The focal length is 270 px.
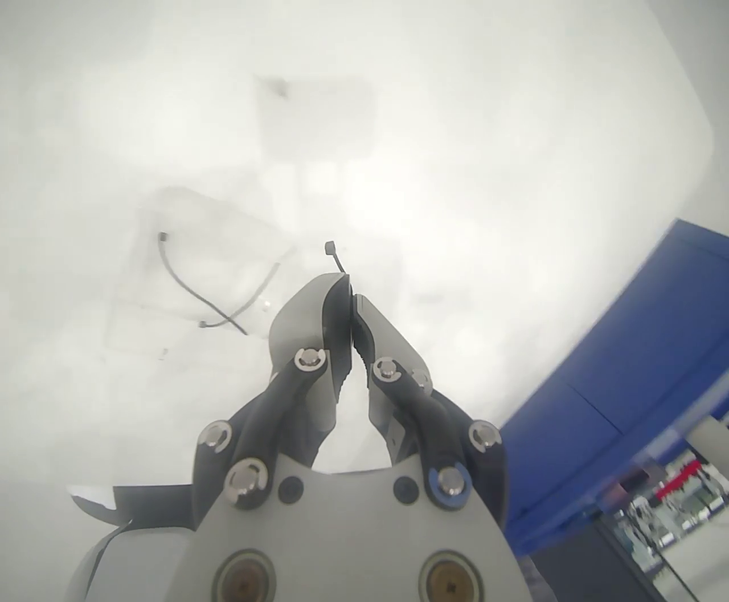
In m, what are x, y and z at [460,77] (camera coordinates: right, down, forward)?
(0.069, -0.144, 0.169)

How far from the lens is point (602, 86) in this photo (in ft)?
0.64

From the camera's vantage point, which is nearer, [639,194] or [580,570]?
[639,194]

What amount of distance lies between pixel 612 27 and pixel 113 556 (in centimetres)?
82.7

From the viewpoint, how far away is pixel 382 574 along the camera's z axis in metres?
0.05

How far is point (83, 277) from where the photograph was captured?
16.9cm

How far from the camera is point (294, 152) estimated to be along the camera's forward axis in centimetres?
16.7

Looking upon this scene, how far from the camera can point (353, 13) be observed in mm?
138

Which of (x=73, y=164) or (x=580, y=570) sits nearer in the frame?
(x=73, y=164)

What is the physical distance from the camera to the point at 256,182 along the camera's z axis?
0.17 meters

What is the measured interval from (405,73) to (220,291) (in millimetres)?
190

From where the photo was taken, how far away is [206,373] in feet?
0.78

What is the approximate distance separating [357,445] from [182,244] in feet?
1.07

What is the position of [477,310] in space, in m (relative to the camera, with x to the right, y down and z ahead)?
(0.133, 0.011, 0.293)

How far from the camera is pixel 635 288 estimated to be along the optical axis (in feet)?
1.29

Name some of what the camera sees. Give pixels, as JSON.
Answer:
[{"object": "clear bag", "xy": [170, 227]}, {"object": "zip tie", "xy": [332, 252]}]

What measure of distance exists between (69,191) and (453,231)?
26.2 cm

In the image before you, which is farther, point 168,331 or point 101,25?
point 168,331
